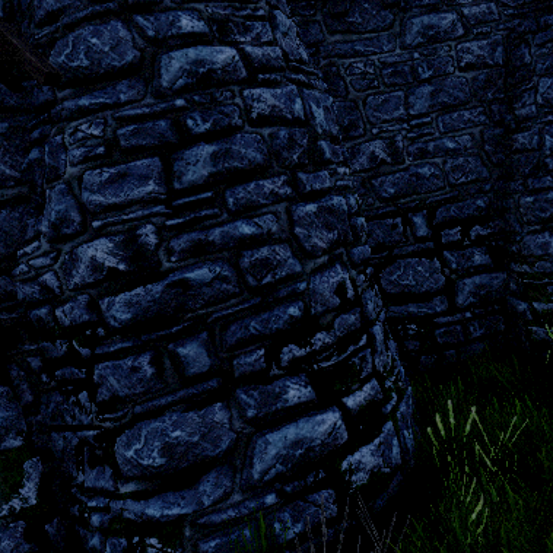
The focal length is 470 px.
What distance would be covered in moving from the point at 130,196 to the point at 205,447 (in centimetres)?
265

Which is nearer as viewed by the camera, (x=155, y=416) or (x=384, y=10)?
(x=155, y=416)

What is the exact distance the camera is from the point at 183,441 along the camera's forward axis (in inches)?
203

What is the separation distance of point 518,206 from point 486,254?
1129 millimetres

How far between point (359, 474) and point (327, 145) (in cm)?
374

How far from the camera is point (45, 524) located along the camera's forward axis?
5892mm

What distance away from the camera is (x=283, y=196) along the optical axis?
5.13 metres

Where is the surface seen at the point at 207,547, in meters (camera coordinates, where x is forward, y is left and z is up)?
(4.98, 0.60, -2.55)

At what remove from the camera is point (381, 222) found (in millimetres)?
8517

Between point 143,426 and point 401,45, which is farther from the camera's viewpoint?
point 401,45

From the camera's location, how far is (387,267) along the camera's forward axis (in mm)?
8634

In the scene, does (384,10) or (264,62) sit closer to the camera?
(264,62)

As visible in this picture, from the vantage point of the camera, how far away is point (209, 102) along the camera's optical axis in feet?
16.4

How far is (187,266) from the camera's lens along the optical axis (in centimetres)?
502

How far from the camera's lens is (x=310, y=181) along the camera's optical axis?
5.32 m

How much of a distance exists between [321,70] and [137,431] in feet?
21.3

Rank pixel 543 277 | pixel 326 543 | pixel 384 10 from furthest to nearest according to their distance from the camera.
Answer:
pixel 384 10 → pixel 543 277 → pixel 326 543

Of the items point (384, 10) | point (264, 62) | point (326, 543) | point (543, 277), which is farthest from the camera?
point (384, 10)

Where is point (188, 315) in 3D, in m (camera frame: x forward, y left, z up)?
(5.07, 0.85, -0.37)

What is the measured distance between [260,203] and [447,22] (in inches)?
231

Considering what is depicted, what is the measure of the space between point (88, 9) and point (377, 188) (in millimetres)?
5285

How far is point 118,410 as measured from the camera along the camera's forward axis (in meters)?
5.25

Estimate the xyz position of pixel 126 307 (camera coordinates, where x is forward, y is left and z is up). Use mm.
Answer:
(4964, 1429, -262)
